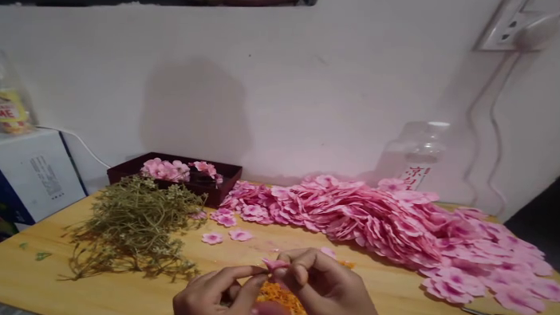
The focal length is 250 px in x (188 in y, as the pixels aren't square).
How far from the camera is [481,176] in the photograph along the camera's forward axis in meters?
0.586

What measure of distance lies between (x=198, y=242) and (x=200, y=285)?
219mm

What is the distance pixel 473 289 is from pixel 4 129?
1.039 m

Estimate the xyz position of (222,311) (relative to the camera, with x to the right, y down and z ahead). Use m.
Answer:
(-0.043, 0.159, 0.163)

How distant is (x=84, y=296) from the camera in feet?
0.770

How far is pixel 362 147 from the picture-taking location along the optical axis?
59.8 centimetres

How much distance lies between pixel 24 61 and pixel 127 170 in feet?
1.415

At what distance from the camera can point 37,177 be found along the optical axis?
1.922ft

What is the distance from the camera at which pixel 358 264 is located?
378 millimetres

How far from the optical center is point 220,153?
642 millimetres

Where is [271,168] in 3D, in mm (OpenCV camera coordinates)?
(-22, 35, 643)

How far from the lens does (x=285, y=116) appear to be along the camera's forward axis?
1.928 feet

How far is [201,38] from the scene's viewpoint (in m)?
0.548

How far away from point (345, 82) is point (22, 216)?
34.91 inches

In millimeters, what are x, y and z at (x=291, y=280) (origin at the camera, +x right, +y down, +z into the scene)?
(12, 135, 192)

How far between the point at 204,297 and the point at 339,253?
0.966ft

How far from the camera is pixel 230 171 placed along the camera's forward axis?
0.619 metres
